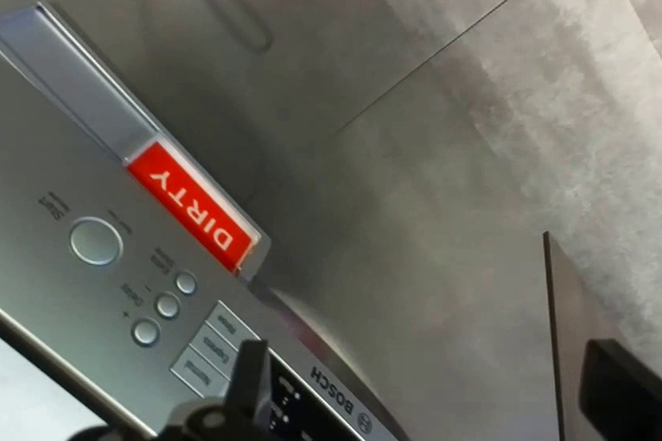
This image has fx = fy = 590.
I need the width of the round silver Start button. 0.9 inches
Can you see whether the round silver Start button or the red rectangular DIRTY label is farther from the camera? the red rectangular DIRTY label
